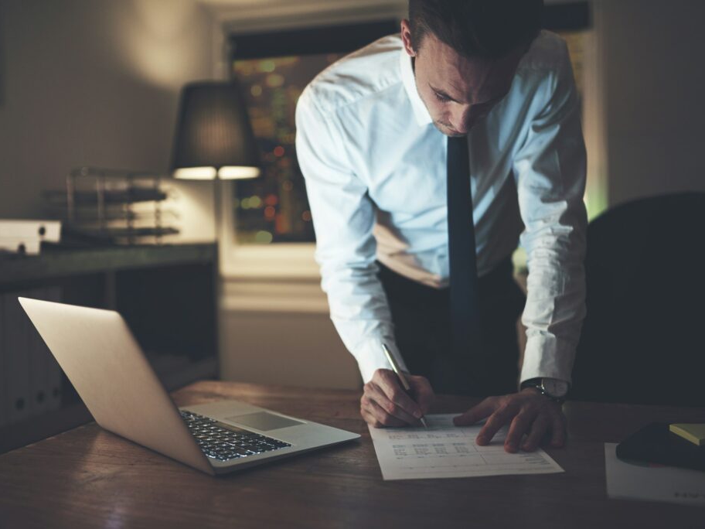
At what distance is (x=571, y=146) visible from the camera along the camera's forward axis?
1.33 m

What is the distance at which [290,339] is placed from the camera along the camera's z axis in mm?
3354

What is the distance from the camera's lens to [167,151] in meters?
3.23

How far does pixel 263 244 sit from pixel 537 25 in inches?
106

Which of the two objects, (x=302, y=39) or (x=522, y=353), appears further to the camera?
(x=302, y=39)

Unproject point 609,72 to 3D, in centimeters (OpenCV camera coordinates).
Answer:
(111, -83, 286)

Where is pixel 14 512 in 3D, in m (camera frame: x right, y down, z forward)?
(-0.35, 0.25, 0.69)

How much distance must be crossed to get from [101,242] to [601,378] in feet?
5.04

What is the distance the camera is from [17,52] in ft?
7.44

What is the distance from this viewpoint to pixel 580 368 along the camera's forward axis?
5.12 feet

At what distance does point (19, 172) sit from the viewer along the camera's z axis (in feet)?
7.50

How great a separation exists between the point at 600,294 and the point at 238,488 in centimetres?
112

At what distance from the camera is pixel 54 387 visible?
1.92 metres

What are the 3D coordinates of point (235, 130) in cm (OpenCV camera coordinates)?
(-49, -56, 279)

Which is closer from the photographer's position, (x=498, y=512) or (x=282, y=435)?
(x=498, y=512)

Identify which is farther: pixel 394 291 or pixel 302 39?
pixel 302 39

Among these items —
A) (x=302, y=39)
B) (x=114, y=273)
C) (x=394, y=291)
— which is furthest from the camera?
(x=302, y=39)

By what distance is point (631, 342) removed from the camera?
1.58 m

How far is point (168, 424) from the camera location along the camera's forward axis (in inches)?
29.9

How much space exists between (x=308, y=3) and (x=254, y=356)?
1.81 meters

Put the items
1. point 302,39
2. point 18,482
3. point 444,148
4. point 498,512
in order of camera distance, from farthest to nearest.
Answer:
point 302,39
point 444,148
point 18,482
point 498,512

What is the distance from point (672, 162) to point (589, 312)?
1.53 m

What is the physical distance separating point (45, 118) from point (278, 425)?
1914 mm
